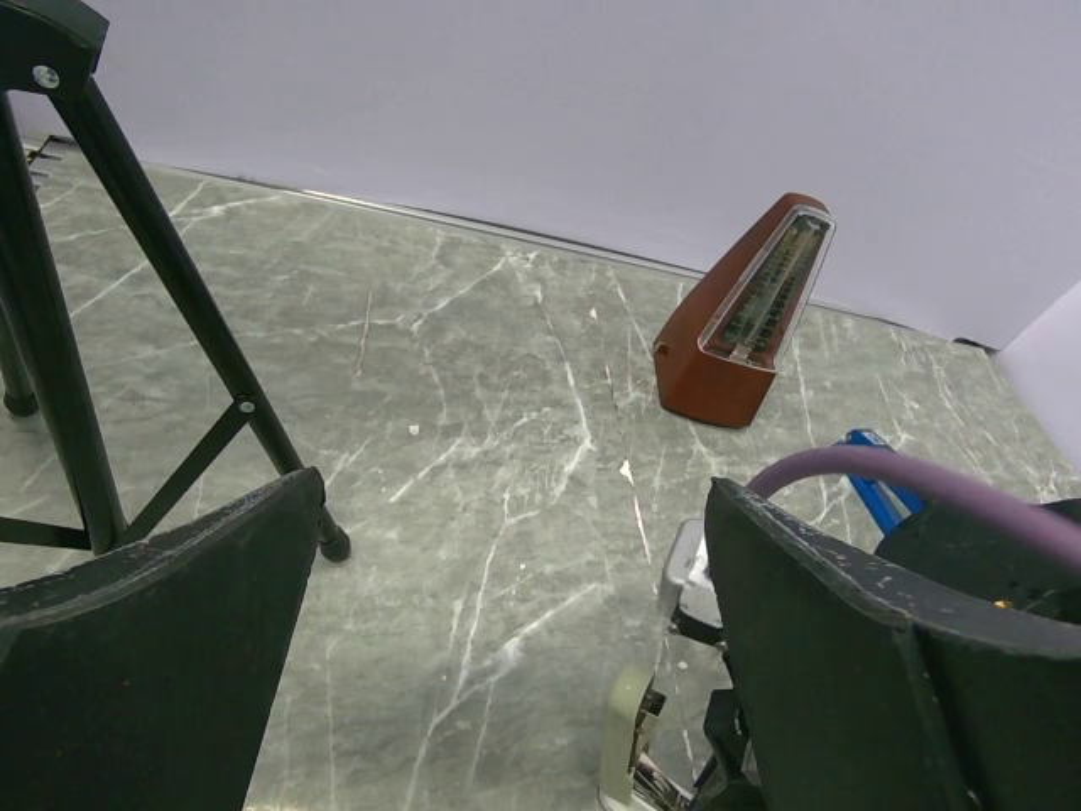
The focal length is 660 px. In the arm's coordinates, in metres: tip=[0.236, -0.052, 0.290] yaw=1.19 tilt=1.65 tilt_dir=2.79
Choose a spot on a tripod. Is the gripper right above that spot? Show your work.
Tripod: at (51, 38)
Where the gripper would land: (354, 797)
Gap right in the picture ≈ -0.137 m
Gap up in the picture ≈ 0.096 m
Picture right, in the arm's axes = (cos(yaw), sin(yaw)) = (cos(1.19), sin(1.19)) = (0.372, 0.928)
Picture up, in the arm's axes = (-sin(yaw), cos(yaw)) = (-0.928, 0.372)
Move = gap right × picture right + gap up × picture up = -0.137 × (0.372, 0.928) + 0.096 × (-0.928, 0.372) = (-0.140, -0.091) m
New position = tip + move = (0.236, -0.052) + (-0.140, -0.091) = (0.096, -0.143) m
Distance to move = √((-0.140)² + (-0.091)²) = 0.167 m
Lined up (within 0.02 m)? 0.167 ≥ 0.02, so no
